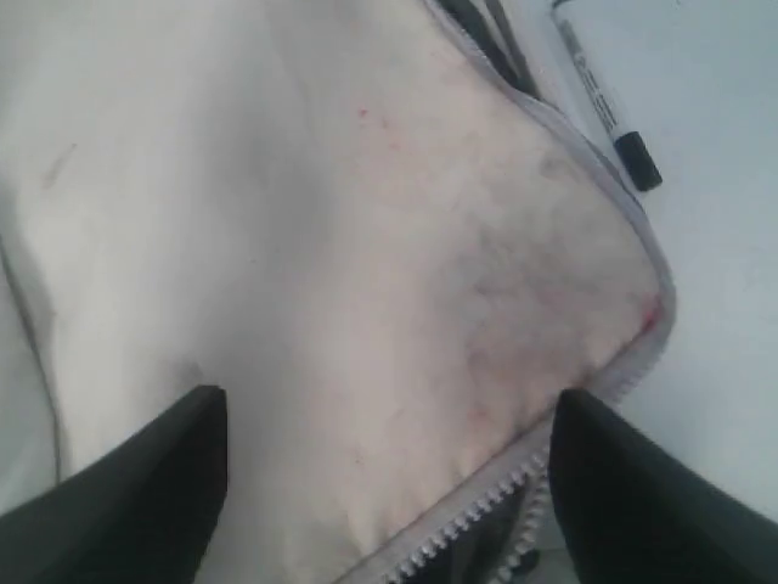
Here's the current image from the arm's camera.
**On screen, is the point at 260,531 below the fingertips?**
Yes.

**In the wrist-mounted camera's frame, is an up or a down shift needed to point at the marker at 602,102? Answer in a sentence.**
Shift up, then it points at the marker at 602,102.

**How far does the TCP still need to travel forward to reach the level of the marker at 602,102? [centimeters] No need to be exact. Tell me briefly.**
About 24cm.

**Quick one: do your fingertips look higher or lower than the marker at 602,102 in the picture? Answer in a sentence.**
The fingertips are lower in the picture.

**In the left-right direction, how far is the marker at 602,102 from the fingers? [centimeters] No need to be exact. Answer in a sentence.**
My estimate is 12cm to the right.

